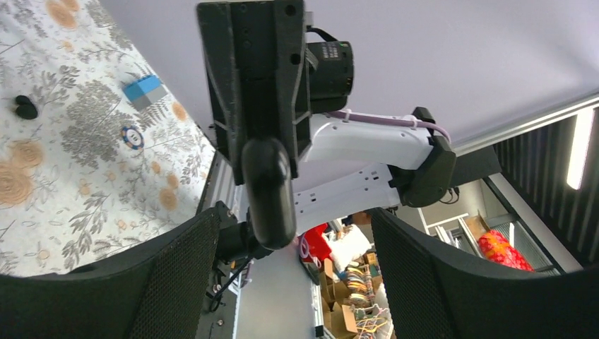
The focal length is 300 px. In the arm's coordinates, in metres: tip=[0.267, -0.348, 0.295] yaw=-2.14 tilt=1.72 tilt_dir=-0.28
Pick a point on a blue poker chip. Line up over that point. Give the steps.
Blue poker chip: at (131, 135)
Where the gripper would land: (277, 218)
Offset right in the picture: about -0.027 m
Offset up in the picture: about 0.315 m
Picture right, in the arm's axes = (cos(yaw), sin(yaw)) = (cos(-2.14), sin(-2.14)) = (-0.539, -0.842)
Picture up, in the arm's axes = (-sin(yaw), cos(yaw)) = (0.842, -0.539)
Move = offset right * picture right + offset up * picture up = -0.027 * (-0.539, -0.842) + 0.315 * (0.842, -0.539) = (0.280, -0.147) m
Target = tip + move = (0.267, -0.348) + (0.280, -0.147) = (0.547, -0.495) m
Length of the move = sqrt(0.280^2 + (-0.147)^2) = 0.316 m
Lined up to begin with (within 0.02 m)? 0.316 >= 0.02, so no
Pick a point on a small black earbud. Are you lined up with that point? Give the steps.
Small black earbud: at (25, 111)
Where the gripper would land: (277, 218)
Offset right in the picture: about -0.116 m
Offset up in the picture: about 0.195 m
Picture right, in the arm's axes = (cos(yaw), sin(yaw)) = (cos(-2.14), sin(-2.14)) = (-0.539, -0.842)
Picture up, in the arm's axes = (-sin(yaw), cos(yaw)) = (0.842, -0.539)
Move = offset right * picture right + offset up * picture up = -0.116 * (-0.539, -0.842) + 0.195 * (0.842, -0.539) = (0.227, -0.007) m
Target = tip + move = (0.267, -0.348) + (0.227, -0.007) = (0.494, -0.355) m
Length of the move = sqrt(0.227^2 + (-0.007)^2) = 0.227 m
Lined up (within 0.02 m)? 0.227 >= 0.02, so no
